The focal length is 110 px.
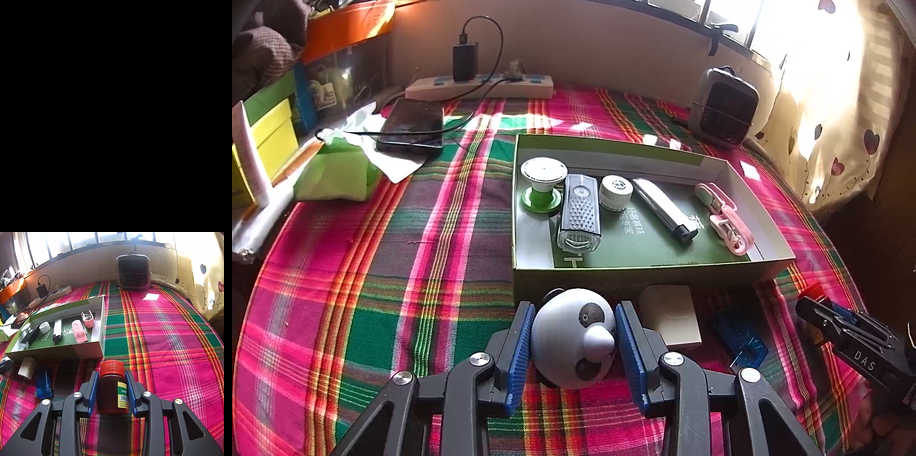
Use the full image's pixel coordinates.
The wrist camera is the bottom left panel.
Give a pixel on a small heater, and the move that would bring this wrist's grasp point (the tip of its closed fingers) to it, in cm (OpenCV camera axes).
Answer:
(134,272), offset (7.4, -27.7, 16.1)

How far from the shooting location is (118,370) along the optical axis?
0.108 metres

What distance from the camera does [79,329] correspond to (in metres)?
0.176

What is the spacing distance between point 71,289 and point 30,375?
1.527ft

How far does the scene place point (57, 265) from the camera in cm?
40.8

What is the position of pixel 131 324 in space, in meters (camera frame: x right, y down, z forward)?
(0.039, -0.039, 0.206)

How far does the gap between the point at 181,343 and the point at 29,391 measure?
277 mm

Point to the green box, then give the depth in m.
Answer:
(85,351), 0.146 m

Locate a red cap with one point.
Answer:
(112, 368)

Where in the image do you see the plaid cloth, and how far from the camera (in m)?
(172, 344), 0.158 m

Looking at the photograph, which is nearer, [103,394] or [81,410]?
[81,410]

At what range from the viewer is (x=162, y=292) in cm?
31.8

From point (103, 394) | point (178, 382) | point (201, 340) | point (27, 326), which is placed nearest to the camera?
point (103, 394)

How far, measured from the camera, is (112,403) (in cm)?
8.5

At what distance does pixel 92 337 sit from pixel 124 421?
0.146 metres

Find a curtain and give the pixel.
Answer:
[215, 275]

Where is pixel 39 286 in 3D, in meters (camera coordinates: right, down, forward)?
(-0.361, -0.294, 0.385)

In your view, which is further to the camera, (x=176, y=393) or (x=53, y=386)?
(x=53, y=386)

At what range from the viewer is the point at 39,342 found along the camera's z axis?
0.677ft

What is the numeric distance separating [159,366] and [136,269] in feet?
1.021

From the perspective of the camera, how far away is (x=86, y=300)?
23.6 centimetres

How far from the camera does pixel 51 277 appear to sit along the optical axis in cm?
46.0
